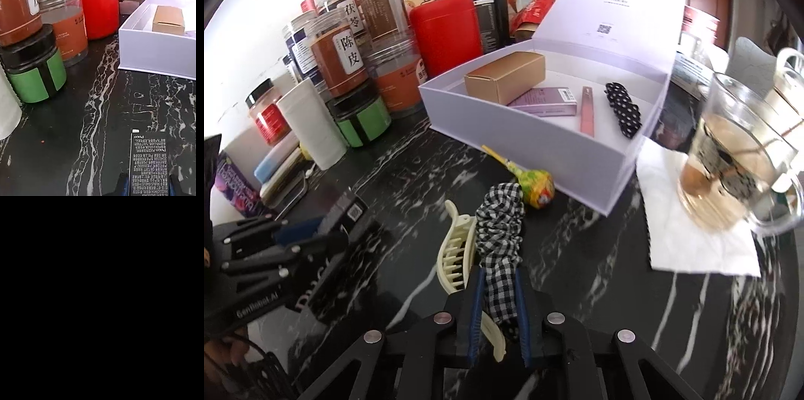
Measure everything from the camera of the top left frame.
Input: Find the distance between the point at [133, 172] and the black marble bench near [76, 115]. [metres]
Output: 0.107 metres or so.
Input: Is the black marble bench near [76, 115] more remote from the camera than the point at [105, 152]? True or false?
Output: true
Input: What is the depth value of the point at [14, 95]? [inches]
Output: It's 8.1 inches away.
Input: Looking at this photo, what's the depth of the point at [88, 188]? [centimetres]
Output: The camera is 13.6 centimetres from the point at [88, 188].
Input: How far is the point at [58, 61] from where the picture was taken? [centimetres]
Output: The point at [58, 61] sits about 21.3 centimetres away.
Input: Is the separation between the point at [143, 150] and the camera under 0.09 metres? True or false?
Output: false
